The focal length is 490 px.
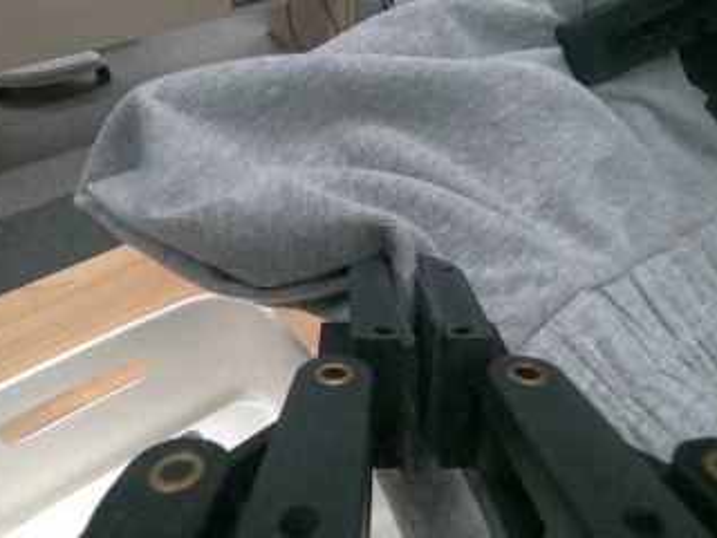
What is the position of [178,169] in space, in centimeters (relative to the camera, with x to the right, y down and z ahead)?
(-4.3, -2.4, 11.6)

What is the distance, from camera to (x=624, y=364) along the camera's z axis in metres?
0.134

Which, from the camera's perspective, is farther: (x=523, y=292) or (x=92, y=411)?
(x=92, y=411)

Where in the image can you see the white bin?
(104, 393)

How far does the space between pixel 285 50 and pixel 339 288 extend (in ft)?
6.507

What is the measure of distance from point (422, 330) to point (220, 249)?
52 mm

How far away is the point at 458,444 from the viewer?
81mm

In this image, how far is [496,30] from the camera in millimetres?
179

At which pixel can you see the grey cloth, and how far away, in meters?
[415, 182], 0.130 meters

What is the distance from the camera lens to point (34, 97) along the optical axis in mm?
1636

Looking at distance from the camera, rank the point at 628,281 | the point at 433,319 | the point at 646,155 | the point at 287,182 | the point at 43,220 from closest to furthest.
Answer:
the point at 433,319, the point at 287,182, the point at 628,281, the point at 646,155, the point at 43,220

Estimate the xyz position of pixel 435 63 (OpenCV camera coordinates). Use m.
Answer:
(0.024, -0.063, 0.149)

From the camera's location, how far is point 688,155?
189mm

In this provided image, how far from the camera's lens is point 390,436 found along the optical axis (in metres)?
0.079

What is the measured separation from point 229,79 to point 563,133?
111 millimetres

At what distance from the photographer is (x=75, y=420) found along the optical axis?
24.6 centimetres

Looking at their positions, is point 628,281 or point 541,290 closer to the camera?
point 541,290

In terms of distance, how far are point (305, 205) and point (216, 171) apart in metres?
0.026

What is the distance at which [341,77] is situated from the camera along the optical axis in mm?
132
